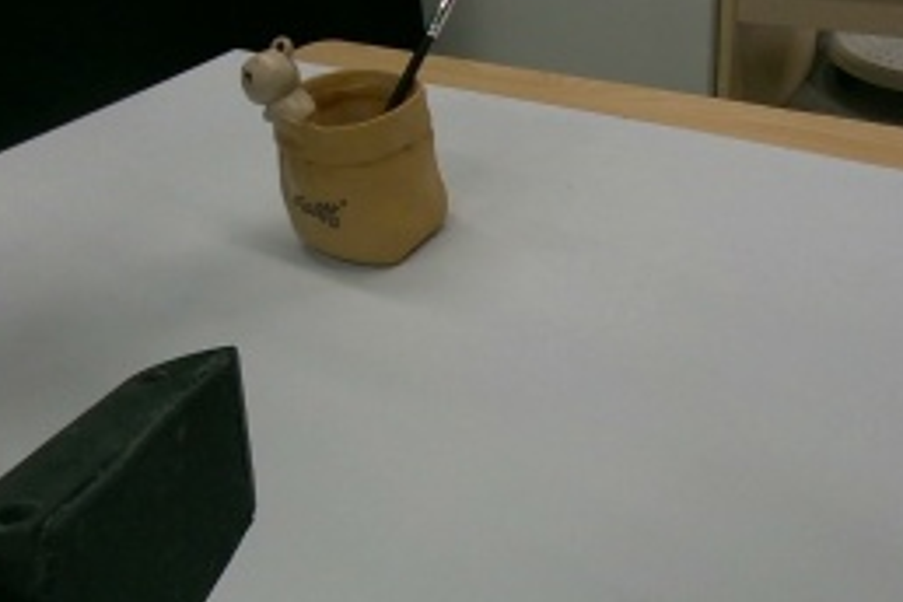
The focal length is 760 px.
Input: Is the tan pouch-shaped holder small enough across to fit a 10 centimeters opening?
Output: yes
